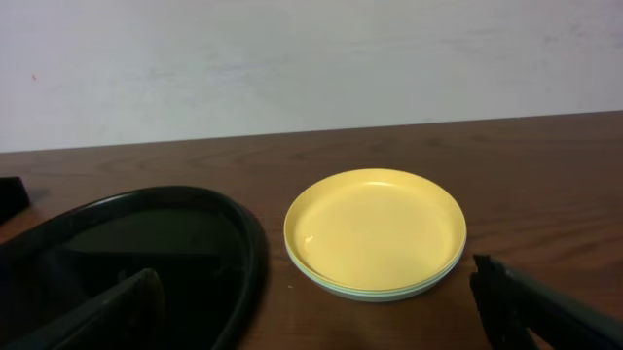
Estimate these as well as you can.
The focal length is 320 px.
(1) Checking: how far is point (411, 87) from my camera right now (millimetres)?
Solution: approx. 571 mm
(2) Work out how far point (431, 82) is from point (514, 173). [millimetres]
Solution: approx. 223 mm
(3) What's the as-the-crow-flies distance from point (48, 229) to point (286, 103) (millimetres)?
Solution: approx. 416 mm
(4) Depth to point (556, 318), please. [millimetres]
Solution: approx. 64 mm
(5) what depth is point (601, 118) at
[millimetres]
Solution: approx. 527 mm
